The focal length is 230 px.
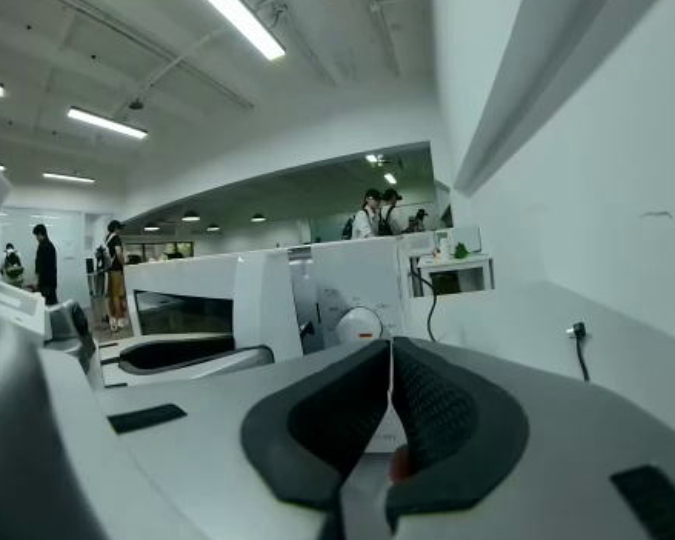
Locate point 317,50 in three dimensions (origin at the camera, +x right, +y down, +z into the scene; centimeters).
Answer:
(-37.1, -241.8, 195.9)

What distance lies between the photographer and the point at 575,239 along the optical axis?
0.46 metres

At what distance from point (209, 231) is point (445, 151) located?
5.09 metres

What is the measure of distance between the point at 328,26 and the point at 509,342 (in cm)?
287.8

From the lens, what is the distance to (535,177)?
63.5 centimetres

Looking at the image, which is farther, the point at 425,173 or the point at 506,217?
the point at 425,173

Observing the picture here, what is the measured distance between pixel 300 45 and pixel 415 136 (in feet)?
5.68

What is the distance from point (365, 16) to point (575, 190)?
2472 millimetres

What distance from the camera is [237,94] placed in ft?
9.37

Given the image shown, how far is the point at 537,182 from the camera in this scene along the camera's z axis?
24.82 inches

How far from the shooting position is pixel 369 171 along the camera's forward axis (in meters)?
4.20

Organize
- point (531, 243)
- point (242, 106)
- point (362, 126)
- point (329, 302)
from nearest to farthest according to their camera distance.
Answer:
point (329, 302)
point (531, 243)
point (362, 126)
point (242, 106)

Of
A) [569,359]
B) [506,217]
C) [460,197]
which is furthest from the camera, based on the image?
[460,197]

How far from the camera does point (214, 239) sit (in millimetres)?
5155

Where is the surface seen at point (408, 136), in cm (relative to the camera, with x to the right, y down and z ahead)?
(78.3, -156.3, 233.7)

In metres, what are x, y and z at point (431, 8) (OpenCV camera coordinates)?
(0.600, -1.990, 0.996)

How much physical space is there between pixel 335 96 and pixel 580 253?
325.6cm

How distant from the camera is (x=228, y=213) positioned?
4890 millimetres

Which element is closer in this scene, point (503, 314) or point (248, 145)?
point (503, 314)

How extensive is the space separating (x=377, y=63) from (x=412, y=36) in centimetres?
68.5

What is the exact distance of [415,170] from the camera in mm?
4172

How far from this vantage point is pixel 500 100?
0.57m

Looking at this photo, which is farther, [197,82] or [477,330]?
[197,82]
